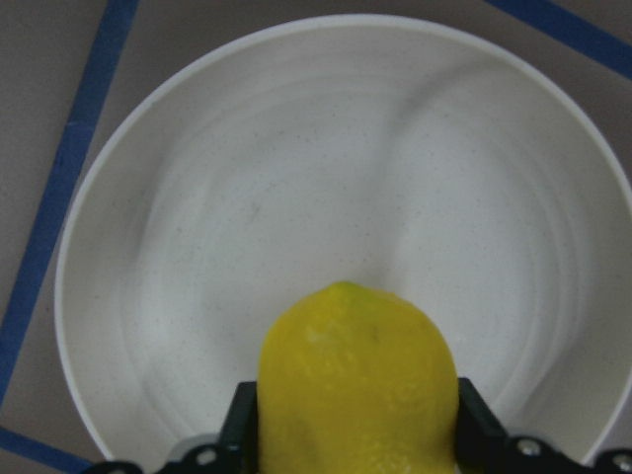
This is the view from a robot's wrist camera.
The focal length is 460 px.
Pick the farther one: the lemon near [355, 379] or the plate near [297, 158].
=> The plate.
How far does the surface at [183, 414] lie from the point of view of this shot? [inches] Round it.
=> About 7 inches.
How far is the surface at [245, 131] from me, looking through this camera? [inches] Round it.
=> About 6 inches.
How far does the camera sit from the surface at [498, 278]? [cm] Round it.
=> About 17 centimetres.
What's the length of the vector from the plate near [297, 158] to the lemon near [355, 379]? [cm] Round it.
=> About 8 centimetres.
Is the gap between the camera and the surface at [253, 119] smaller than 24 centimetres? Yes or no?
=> Yes.
